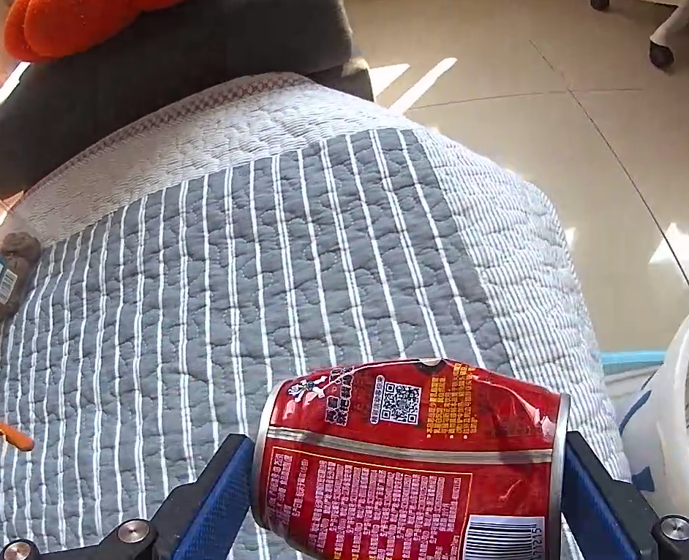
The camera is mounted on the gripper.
Depth check: is pixel (50, 80) in front of pixel (184, 458) from the camera's point of view?
A. Yes
B. No
B
50 cm: is pixel (627, 2) farther than that from the camera?
A. Yes
B. No
A
Does pixel (665, 111) or pixel (70, 523) sit farther from the camera?
A. pixel (70, 523)
B. pixel (665, 111)
B
Q: distance between pixel (184, 458) and pixel (50, 80)?
A. 172.7 cm
B. 328.0 cm
C. 47.9 cm
D. 91.0 cm
C
Estimate the distance from the camera to pixel (94, 324).
A. 34.2 cm
B. 50.4 cm
C. 23.2 cm
D. 74.3 cm
A
